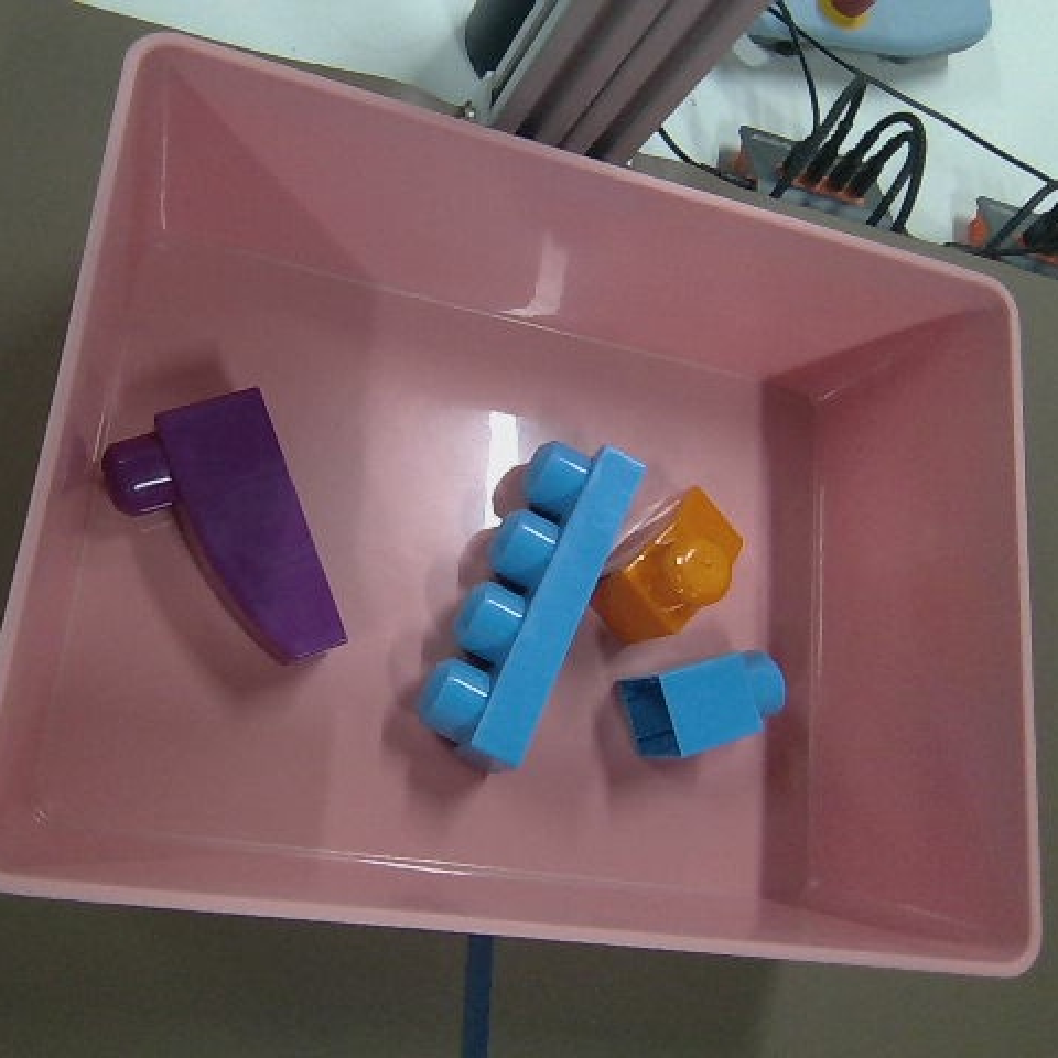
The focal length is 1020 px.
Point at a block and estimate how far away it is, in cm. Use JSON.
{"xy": [516, 627], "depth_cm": 36.7}
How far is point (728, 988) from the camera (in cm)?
39.4
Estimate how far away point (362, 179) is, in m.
0.351
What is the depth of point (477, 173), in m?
0.343
